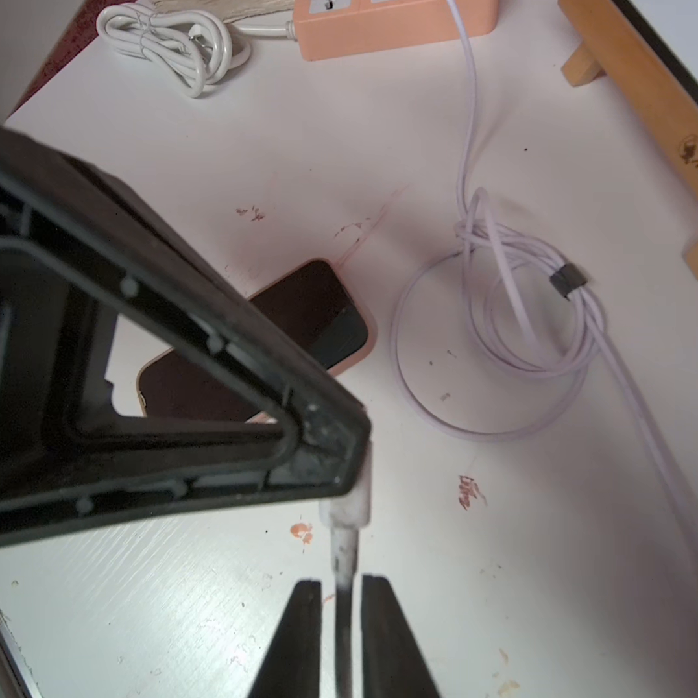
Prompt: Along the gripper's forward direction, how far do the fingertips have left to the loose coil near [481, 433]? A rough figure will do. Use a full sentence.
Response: In the pointing direction, the distance still to close between the jaws and the loose coil near [481, 433] is 136mm.

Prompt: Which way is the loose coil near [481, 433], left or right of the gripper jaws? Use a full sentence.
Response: To bring the tool in line with the loose coil near [481, 433], nudge it right.

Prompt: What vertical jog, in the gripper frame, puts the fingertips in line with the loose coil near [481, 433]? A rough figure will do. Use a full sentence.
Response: The TCP, moving up or down in the end effector's frame to center on the loose coil near [481, 433], needs to go 55mm down.

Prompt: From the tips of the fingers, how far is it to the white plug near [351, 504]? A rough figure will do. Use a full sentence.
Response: The gap between the jaw tips and the white plug near [351, 504] is about 24mm.

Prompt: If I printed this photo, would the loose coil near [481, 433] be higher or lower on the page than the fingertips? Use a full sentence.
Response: In the photo, the loose coil near [481, 433] appears higher than the fingertips.

